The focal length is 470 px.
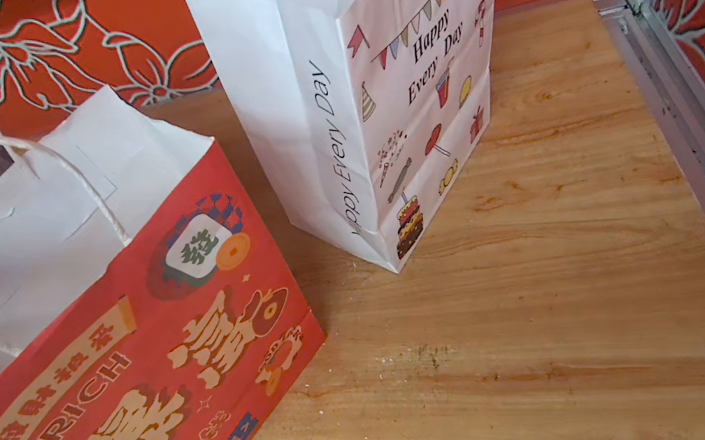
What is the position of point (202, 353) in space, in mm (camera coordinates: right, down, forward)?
(-107, 88, 315)

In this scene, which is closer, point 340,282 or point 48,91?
point 340,282

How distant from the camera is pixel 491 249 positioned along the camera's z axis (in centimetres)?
48.0

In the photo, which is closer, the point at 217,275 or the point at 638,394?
the point at 217,275

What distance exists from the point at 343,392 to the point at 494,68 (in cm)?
41.3

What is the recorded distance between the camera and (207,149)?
0.870 ft

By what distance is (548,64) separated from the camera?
0.602m

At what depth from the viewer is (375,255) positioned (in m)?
0.479

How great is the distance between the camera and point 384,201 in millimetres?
407

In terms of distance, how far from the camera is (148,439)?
0.300 meters

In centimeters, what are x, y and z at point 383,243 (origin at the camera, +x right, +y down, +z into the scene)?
(2.5, 2.1, 44.2)

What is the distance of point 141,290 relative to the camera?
251 mm

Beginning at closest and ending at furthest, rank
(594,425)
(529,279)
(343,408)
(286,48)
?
(286,48), (594,425), (343,408), (529,279)

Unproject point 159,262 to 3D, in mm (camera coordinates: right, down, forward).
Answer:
(-112, 23, 256)

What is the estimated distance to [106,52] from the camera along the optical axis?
0.708 m

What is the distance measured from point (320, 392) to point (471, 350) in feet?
0.455

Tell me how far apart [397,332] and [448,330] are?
4.6 centimetres

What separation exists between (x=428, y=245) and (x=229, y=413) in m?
0.249

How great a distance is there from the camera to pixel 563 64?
597mm

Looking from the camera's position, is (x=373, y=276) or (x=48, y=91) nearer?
(x=373, y=276)

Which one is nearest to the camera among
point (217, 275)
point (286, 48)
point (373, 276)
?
point (217, 275)

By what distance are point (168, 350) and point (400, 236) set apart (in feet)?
0.804

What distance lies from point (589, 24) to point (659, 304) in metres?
0.351
